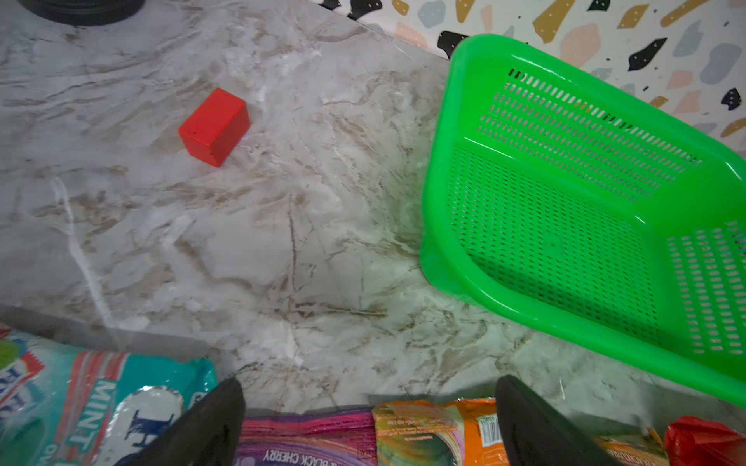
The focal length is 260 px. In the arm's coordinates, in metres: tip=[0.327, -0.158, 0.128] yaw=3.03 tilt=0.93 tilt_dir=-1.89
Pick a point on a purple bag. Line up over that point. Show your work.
Purple bag: at (307, 440)
Where the gripper would land: (328, 381)
Offset right in the picture ≈ -0.012 m
Offset up in the picture ≈ -0.033 m
Picture right, in the arm's axes = (cos(yaw), sin(yaw)) = (cos(3.03), sin(3.03)) = (-0.994, 0.111)
Picture up, in the arm's axes = (-sin(yaw), cos(yaw)) = (-0.111, -0.994)
Move = offset right * picture right + offset up * picture up = -0.012 * (-0.994, 0.111) + (-0.033) * (-0.111, -0.994) = (0.016, 0.031) m
New position = tip + move = (0.327, -0.158) + (0.016, 0.031) = (0.343, -0.127) m
Length of the move = sqrt(0.016^2 + 0.031^2) = 0.035 m
Already lined up (within 0.02 m)? 0.035 >= 0.02, so no
